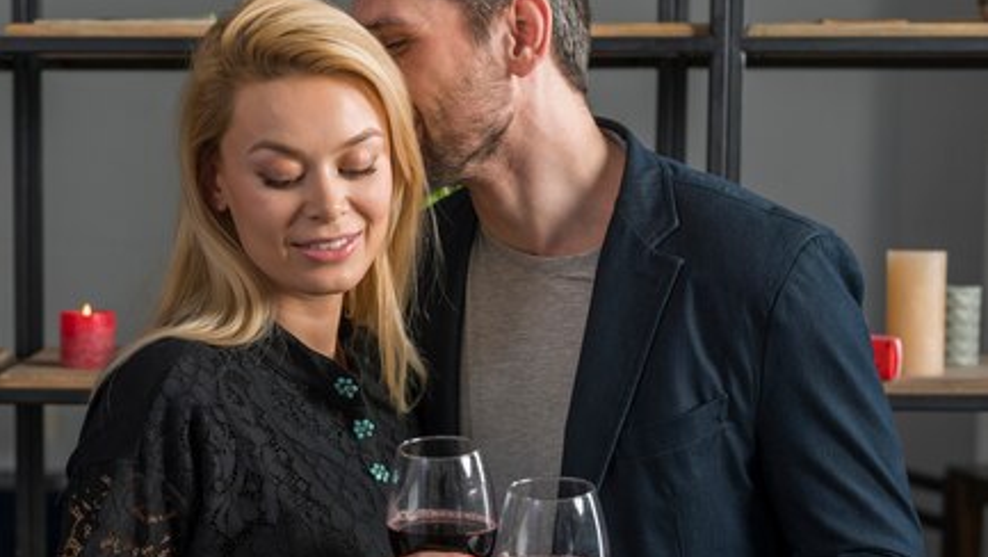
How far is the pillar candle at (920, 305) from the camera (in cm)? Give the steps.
Opposite edges: (916, 249), (915, 378)
True size ≈ 19.7 cm
Apparent size = √((916 - 915)² + (378 - 249)²) = 129 px
Focal length ≈ 1700 px
Distance = focal length · true size / apparent size = 1700 · 19.7 / 129 = 259.6 cm
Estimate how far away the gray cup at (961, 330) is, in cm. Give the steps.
Opposite edges: (964, 284), (964, 366)
True size ≈ 13.0 cm
Apparent size = 366 - 284 = 82 px
Distance = focal length · true size / apparent size = 1700 · 13.0 / 82 = 269.5 cm
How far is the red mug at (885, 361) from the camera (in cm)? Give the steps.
Opposite edges: (884, 334), (890, 382)
True size ≈ 7.2 cm
Apparent size = √((890 - 884)² + (382 - 334)²) = 48 px
Distance = focal length · true size / apparent size = 1700 · 7.2 / 48 = 255.0 cm
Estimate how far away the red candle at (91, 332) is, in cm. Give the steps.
Opposite edges: (87, 303), (87, 370)
True size ≈ 10.5 cm
Apparent size = 370 - 303 = 67 px
Distance = focal length · true size / apparent size = 1700 · 10.5 / 67 = 266.4 cm
